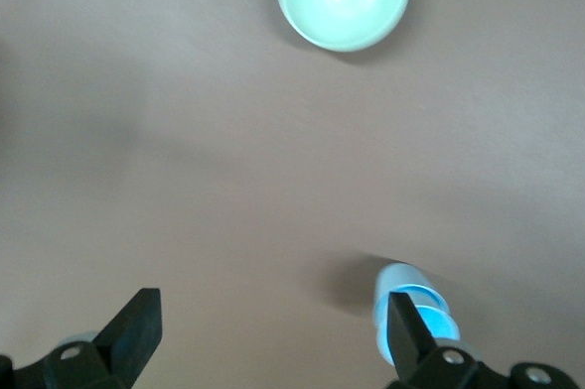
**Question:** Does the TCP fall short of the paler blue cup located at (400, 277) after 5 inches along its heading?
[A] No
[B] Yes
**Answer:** [B] Yes

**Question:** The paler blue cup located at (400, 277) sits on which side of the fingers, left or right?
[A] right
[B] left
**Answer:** [A] right

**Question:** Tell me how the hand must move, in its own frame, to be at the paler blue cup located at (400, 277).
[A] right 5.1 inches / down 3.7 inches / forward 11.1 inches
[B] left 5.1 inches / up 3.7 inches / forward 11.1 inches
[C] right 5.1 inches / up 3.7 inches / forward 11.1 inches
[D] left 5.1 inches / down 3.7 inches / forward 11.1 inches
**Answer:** [A] right 5.1 inches / down 3.7 inches / forward 11.1 inches

